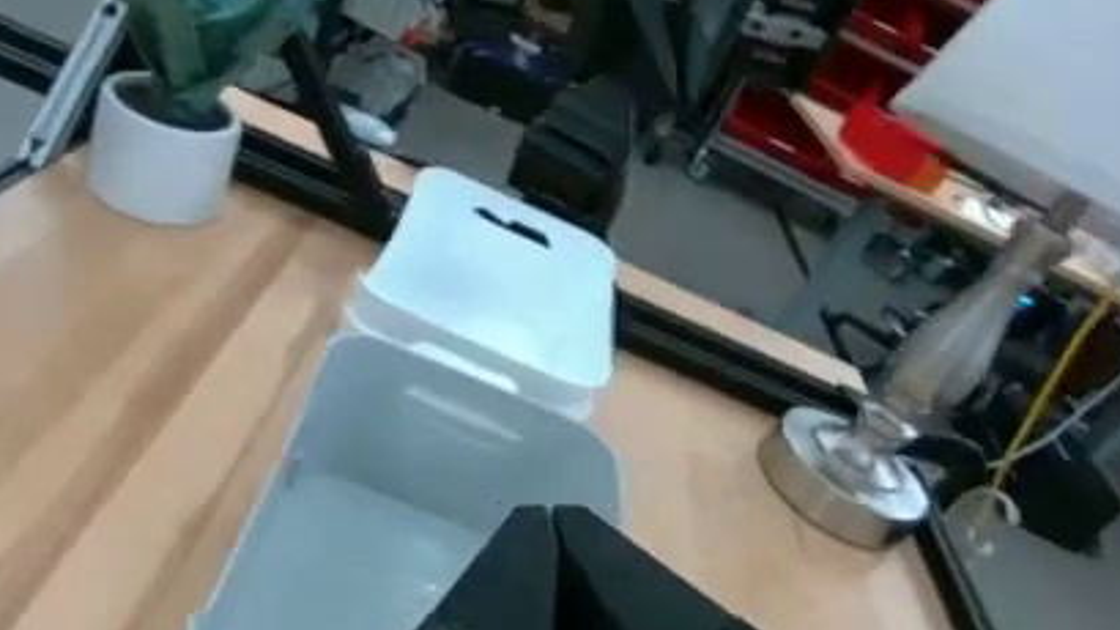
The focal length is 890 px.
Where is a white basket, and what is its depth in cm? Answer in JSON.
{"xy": [486, 297], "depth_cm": 48.7}
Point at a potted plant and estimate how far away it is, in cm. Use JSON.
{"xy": [217, 4], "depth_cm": 54.4}
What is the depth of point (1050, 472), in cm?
256.5
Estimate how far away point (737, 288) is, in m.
3.02
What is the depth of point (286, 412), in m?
0.52
